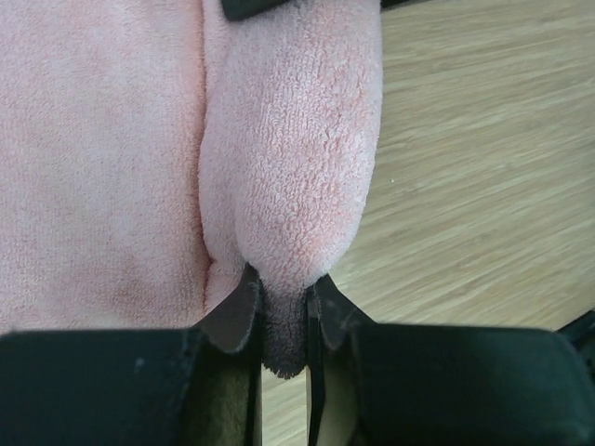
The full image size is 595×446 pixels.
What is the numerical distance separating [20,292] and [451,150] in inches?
9.32

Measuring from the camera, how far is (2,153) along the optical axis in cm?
14.4

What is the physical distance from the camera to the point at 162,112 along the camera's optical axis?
15.9 cm

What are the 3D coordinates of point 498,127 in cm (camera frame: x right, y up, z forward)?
(13.4, 6.5, 24.2)

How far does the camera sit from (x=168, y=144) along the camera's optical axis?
0.525 feet

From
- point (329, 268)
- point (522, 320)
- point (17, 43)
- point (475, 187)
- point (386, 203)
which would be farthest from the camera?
point (522, 320)

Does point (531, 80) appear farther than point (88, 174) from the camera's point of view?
Yes

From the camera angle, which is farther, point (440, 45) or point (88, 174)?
point (440, 45)

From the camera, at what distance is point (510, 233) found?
0.823ft

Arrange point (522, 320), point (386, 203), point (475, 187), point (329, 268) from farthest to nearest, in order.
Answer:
point (522, 320) → point (475, 187) → point (386, 203) → point (329, 268)

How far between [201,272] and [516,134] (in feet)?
0.744

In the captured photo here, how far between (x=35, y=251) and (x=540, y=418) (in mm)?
176

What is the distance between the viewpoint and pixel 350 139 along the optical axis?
12.5cm

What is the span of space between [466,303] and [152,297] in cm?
19.2

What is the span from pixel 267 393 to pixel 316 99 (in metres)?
0.149

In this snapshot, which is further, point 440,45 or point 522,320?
point 522,320

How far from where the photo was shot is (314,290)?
0.365 ft

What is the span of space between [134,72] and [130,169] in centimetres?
4.2

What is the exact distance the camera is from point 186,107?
0.160 m

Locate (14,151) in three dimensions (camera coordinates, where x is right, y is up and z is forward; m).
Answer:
(-0.115, 0.030, 0.146)

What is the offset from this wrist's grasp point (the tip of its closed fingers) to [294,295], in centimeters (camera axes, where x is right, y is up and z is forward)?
(0.2, -0.4, -3.4)

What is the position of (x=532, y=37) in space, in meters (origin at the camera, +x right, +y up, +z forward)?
(0.161, 0.129, 0.249)

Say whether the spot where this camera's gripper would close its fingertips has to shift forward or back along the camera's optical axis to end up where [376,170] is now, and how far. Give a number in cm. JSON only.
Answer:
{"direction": "forward", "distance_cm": 5.9}

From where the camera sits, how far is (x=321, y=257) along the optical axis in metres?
0.118

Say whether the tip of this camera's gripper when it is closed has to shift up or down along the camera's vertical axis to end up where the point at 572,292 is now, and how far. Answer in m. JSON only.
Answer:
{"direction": "down", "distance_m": 0.034}

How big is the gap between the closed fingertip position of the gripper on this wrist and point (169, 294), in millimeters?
58

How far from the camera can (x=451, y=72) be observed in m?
0.225
